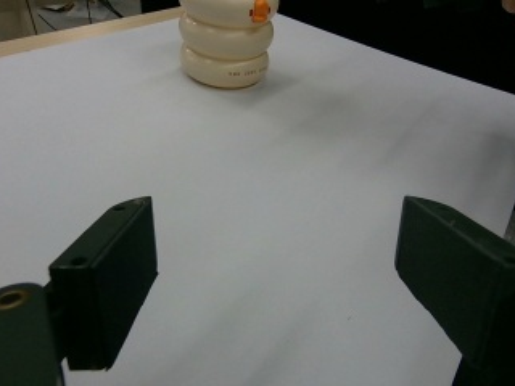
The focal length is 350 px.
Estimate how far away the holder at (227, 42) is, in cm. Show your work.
True size ~ 9.0 cm
Opposite edges: (182, 44), (269, 44)
Size in pixels = 269 - 182 = 87 px
Distance = focal length * true size / size in pixels = 350 * 9.0 / 87 = 36.2 cm
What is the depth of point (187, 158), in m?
0.287
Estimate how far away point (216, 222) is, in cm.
23.9
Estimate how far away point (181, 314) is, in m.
0.187
